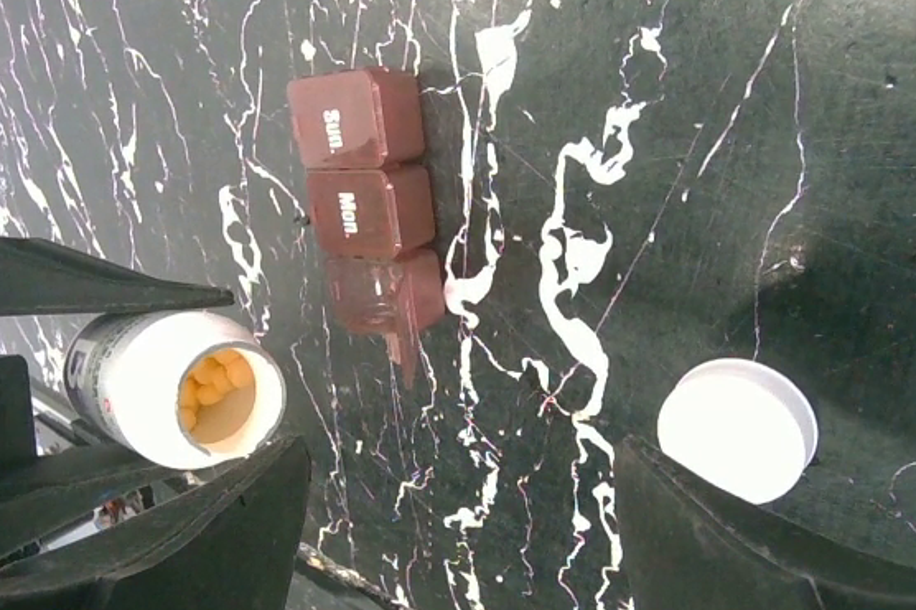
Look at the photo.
Is the fingertip distance to the white cap seen at 737,422 shorter than 6.2 inches?
Answer: Yep
Is the fingertip distance to the brown pill box seen at 356,119 shorter than 2 inches?
Answer: Nope
